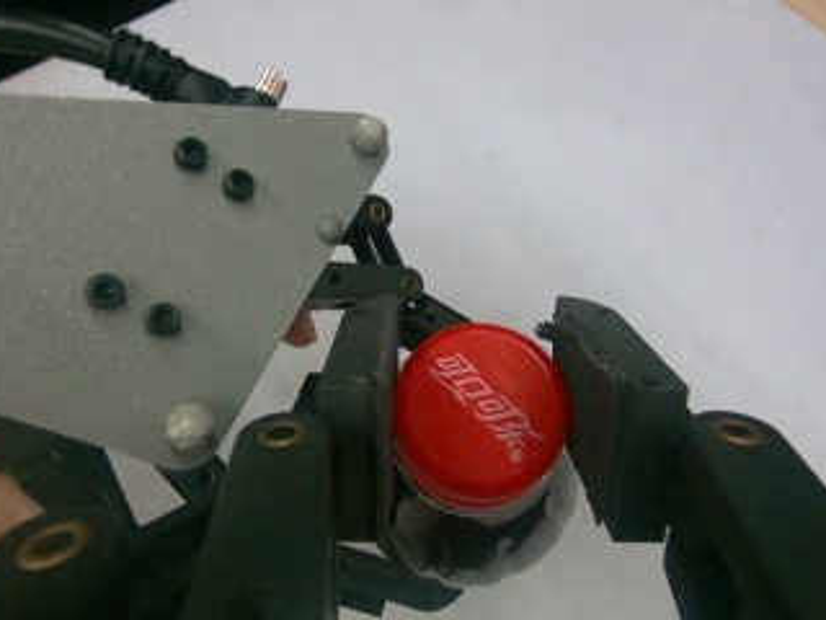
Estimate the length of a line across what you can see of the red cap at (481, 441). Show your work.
Real span ≈ 3.4 cm
Edges: (481, 324), (481, 510)
Span in pixels = 510 − 324 = 186 px
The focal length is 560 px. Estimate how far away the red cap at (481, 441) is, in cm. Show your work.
Distance from the camera = focal length × real span ÷ span in pixels = 560 × 3.4 ÷ 186 = 10.2 cm
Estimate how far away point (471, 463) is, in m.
0.099
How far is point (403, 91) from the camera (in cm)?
35.7
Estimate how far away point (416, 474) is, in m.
0.100
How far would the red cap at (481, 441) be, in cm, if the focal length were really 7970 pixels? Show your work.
Distance from the camera = focal length × real span ÷ span in pixels = 7970 × 3.4 ÷ 186 = 145.7 cm
